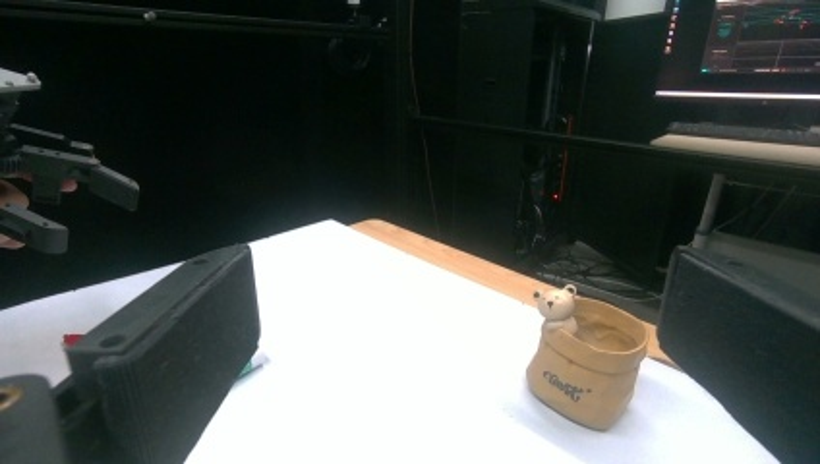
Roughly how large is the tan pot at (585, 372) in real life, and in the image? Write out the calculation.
Actual size ~ 9.8 cm
Edges: (551, 408), (604, 303)
Apparent size = sqrt((604 - 551)**2 + (408 - 303)**2) = 118 px
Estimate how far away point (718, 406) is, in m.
0.347
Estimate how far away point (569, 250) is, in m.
2.157
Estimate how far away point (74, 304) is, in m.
0.480
